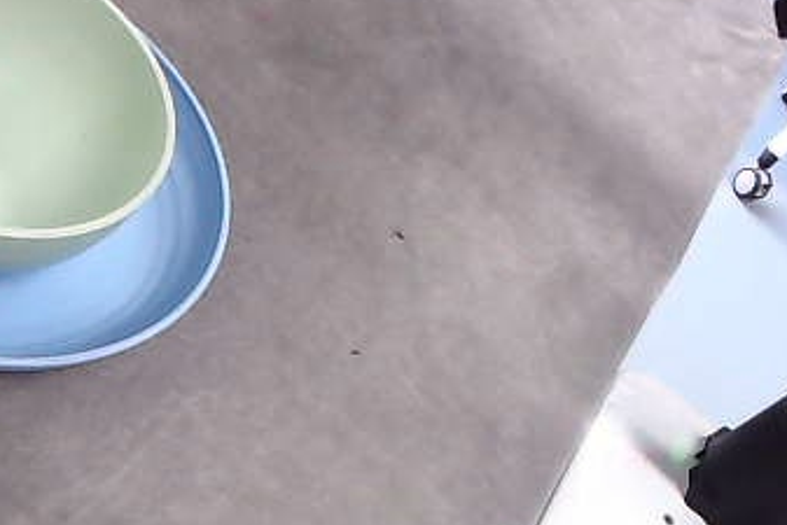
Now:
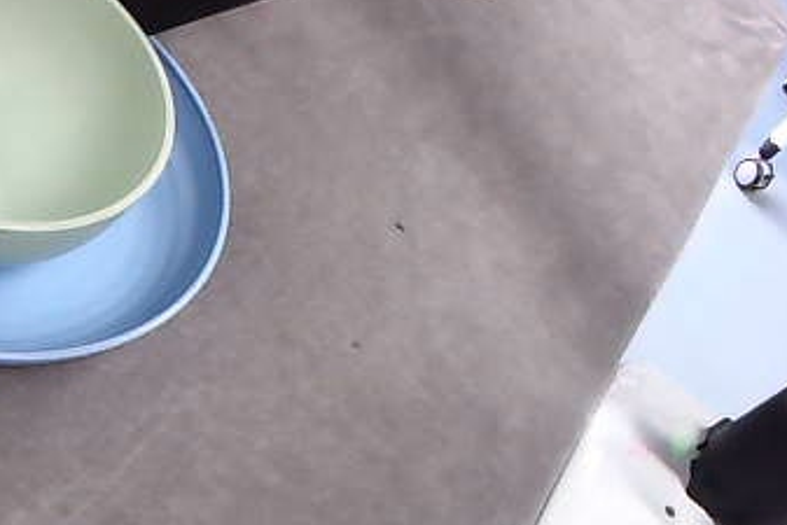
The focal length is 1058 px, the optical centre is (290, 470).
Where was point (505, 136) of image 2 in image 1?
[504, 145]
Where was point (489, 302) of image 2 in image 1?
[488, 309]
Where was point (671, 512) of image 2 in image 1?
[669, 520]
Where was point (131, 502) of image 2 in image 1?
[131, 508]
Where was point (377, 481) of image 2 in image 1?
[376, 488]
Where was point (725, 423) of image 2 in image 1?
[723, 432]
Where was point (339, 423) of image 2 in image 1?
[338, 429]
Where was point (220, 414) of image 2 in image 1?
[220, 420]
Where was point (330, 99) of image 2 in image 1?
[330, 107]
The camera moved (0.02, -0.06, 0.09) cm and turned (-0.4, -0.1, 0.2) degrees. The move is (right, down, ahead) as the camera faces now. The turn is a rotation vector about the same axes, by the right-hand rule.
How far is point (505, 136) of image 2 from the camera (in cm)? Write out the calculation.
Same point in image 1: (504, 145)
Lens distortion: small
Without the rotation = (504, 145) rotated by (0.4, 0.1, -0.2) degrees = (505, 136)
Shift in x = 505 - 505 = 0 px, too small to triangulate
Estimated depth ~ 57.3 cm
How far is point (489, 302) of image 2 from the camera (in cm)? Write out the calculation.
Same point in image 1: (488, 309)
Lens distortion: small
Without the rotation = (488, 309) rotated by (0.4, 0.1, -0.2) degrees = (490, 301)
Shift in x = 490 - 489 = 1 px, too small to triangulate
Estimated depth ~ 50.6 cm
